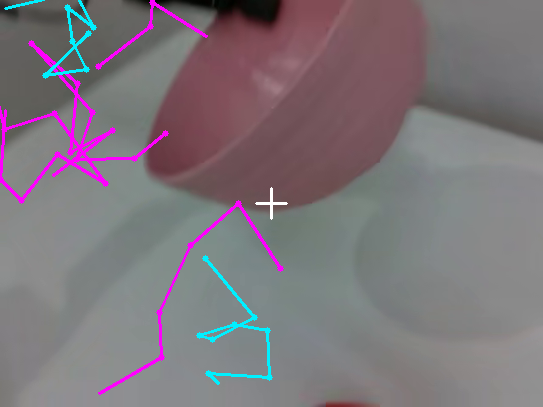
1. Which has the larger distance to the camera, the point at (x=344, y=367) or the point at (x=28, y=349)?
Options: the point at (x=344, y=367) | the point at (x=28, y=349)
the point at (x=28, y=349)
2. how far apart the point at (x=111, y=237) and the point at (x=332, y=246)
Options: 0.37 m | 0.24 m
0.24 m
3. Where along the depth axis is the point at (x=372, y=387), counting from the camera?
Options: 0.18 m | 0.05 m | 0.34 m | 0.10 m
0.34 m
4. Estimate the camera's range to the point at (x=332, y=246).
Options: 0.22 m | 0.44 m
0.44 m
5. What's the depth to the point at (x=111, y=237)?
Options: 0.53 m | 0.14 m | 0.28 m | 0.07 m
0.53 m
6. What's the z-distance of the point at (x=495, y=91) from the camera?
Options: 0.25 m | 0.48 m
0.48 m
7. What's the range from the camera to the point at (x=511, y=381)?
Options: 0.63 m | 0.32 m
0.32 m
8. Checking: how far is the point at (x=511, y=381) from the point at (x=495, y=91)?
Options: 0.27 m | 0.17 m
0.27 m
